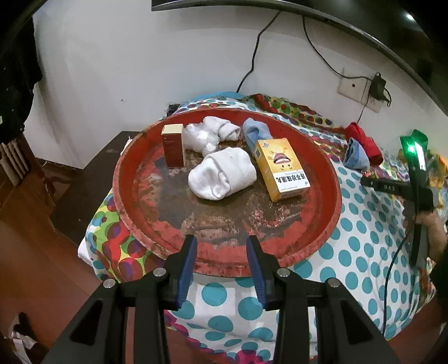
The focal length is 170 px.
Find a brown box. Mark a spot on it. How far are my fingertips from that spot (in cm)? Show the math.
Where the fingertips would meet: pixel (220, 238), depth ≈ 13.1 cm
Brown box: pixel (174, 146), depth ≈ 22.7 cm
Forward = object depth - fingertip depth = 22.7 - 13.1 = 9.6 cm
Right of the fingertips ≈ -6.5 cm
Down from the fingertips ≈ -10.1 cm
Distance = √(forward² + right² + down²) = √(9.6² + (-6.5)² + (-10.1)²) = 15.4 cm
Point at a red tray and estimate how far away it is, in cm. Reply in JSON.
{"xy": [322, 168], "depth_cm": 24.6}
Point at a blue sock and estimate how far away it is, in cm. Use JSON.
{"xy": [256, 131], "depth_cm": 25.7}
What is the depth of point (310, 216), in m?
0.21
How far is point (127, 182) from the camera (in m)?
0.22
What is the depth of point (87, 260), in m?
0.29
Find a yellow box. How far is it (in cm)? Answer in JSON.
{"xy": [282, 168], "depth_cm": 21.4}
